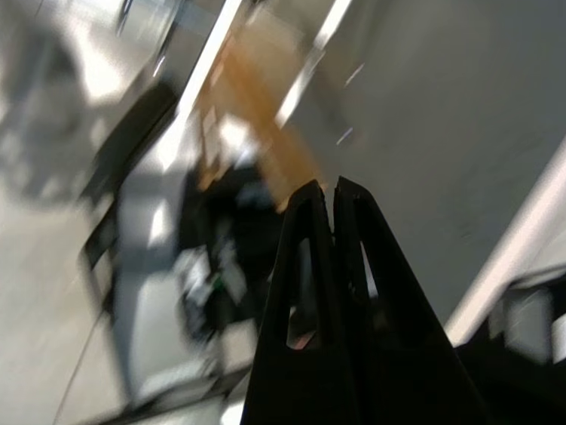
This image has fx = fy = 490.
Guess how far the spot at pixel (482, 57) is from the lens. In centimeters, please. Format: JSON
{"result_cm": 25.8}
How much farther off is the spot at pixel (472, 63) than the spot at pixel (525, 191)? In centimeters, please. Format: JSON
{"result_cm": 4.6}
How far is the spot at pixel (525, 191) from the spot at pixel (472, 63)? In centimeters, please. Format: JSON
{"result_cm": 8.4}
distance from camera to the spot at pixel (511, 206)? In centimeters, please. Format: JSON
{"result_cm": 22.1}
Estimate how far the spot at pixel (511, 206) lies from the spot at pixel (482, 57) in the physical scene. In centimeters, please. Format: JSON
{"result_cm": 8.7}
